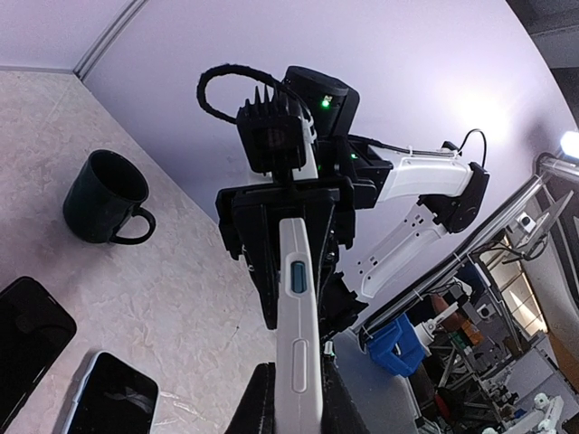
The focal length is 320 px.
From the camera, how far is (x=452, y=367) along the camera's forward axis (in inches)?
126.67

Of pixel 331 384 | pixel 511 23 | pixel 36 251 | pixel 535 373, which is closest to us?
pixel 331 384

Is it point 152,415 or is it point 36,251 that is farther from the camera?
point 36,251

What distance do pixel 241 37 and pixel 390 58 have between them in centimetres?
33.3

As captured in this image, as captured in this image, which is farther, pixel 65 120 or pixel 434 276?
pixel 434 276

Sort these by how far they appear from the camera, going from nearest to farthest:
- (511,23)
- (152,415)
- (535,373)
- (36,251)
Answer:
(152,415) < (36,251) < (511,23) < (535,373)

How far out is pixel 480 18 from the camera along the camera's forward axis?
0.577m

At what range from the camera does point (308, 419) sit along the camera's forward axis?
63 millimetres

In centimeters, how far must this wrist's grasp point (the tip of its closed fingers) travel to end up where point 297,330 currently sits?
1.9

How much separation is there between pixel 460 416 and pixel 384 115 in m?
3.590

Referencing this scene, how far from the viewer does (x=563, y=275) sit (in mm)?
3360

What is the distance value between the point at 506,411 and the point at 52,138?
3964 mm

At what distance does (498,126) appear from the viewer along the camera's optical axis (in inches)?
26.24

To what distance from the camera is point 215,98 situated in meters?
0.662

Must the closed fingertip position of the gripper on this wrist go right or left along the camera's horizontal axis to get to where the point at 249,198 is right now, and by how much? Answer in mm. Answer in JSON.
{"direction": "left", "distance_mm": 30}

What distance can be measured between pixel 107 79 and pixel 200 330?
2.099 feet

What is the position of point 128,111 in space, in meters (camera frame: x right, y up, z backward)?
(-0.388, 0.255, -0.672)

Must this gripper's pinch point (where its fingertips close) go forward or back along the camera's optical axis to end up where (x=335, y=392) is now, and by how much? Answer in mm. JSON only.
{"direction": "back", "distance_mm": 22}

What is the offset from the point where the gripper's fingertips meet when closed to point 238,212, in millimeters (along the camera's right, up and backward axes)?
(-36, 54, -118)

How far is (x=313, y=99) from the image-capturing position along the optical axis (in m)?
0.262

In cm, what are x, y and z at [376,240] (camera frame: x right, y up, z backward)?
(21.4, -5.5, -77.5)

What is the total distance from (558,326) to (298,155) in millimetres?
6135

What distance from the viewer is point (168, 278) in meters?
0.424

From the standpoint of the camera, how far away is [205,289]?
1.571 ft

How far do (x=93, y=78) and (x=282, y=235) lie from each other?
0.789 metres

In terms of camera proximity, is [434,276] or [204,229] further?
[434,276]

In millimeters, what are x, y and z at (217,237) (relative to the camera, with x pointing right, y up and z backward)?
(-148, -40, -637)
